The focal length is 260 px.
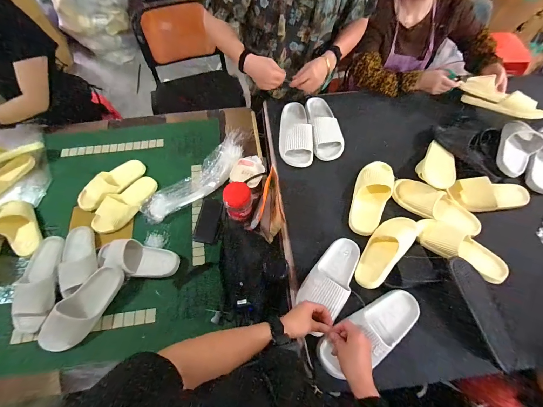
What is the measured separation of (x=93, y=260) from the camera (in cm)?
80.7

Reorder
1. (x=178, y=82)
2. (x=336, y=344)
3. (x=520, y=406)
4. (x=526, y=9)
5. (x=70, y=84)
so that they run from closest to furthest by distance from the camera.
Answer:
(x=336, y=344) → (x=520, y=406) → (x=70, y=84) → (x=178, y=82) → (x=526, y=9)

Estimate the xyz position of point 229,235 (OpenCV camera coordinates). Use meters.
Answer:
(-0.139, 0.105, 0.858)

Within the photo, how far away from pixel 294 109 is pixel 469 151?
620mm

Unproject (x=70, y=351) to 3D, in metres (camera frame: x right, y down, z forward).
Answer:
(-0.556, 0.411, 0.722)

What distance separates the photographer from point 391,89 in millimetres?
1024

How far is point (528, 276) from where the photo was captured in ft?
2.64

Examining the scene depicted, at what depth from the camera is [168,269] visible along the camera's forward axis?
82.5 centimetres

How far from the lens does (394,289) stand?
2.318 feet

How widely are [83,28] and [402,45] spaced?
2.22 meters

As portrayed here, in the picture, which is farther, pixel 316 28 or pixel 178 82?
pixel 178 82

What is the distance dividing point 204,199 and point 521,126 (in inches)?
44.15

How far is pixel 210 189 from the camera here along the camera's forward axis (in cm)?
93.1

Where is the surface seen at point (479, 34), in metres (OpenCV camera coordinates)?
(0.797, -0.649, 1.002)

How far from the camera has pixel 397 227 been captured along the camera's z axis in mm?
731

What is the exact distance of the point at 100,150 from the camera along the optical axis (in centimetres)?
102.3

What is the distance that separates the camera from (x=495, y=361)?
1.999ft

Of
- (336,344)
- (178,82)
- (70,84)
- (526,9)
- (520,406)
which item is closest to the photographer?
(336,344)

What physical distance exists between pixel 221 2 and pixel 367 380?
1034 mm

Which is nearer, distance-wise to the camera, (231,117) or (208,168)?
(208,168)

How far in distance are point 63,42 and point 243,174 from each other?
6.905ft

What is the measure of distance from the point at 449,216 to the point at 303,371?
24.67 inches

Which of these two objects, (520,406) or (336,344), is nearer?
(336,344)
